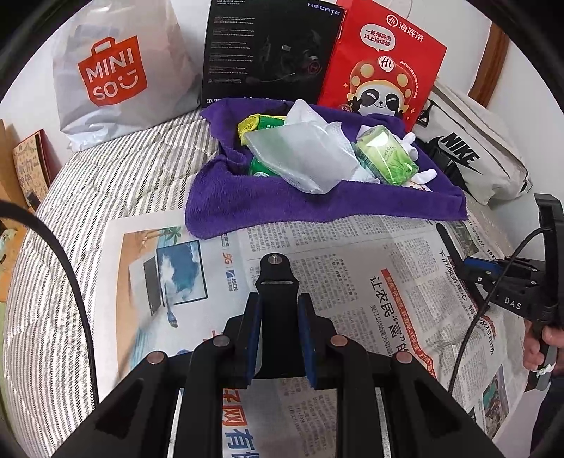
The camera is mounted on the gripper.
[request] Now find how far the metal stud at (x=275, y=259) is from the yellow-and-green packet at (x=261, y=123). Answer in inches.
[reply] 7.1 inches or so.
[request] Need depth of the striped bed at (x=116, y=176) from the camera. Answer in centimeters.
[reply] Depth: 18.9 centimeters.
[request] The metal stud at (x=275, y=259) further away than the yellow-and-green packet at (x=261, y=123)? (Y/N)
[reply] N
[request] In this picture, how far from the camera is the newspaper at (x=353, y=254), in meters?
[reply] That's 0.179 meters.
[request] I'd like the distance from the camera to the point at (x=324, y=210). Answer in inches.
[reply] Close to 7.2 inches.
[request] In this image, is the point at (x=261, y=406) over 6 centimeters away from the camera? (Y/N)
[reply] Y
